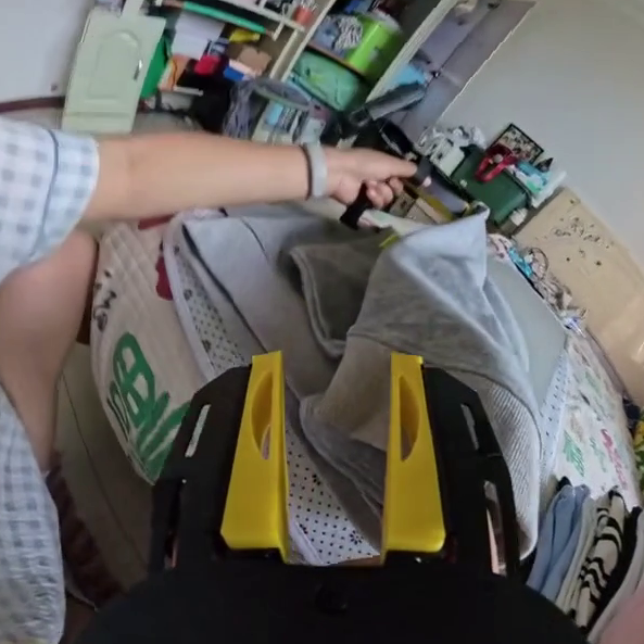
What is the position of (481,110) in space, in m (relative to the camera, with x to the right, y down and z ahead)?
(1.300, -1.843, 2.058)

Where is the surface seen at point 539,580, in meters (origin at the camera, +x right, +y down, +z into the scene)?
(0.239, 0.277, 0.201)

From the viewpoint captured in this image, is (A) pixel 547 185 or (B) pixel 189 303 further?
(A) pixel 547 185

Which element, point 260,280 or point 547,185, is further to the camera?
point 547,185

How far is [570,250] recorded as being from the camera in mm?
1818

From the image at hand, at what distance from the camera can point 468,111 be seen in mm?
2122

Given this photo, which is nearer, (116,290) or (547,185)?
(116,290)

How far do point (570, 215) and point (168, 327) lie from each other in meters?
2.666

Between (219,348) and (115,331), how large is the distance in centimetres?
14.2

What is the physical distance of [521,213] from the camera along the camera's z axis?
6.288ft

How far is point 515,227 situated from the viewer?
2.001 meters

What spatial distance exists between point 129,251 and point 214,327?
6.20 inches

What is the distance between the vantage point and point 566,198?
1.800 metres

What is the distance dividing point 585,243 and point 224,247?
2575 mm

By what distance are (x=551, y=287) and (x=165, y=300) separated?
6.821 feet

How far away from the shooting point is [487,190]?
1.932m

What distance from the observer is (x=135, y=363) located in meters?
0.277

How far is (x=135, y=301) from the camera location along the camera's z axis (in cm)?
29.1

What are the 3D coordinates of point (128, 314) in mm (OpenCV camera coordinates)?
(-205, -13, 291)

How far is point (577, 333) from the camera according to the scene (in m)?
1.471

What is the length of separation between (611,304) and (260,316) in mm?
2618
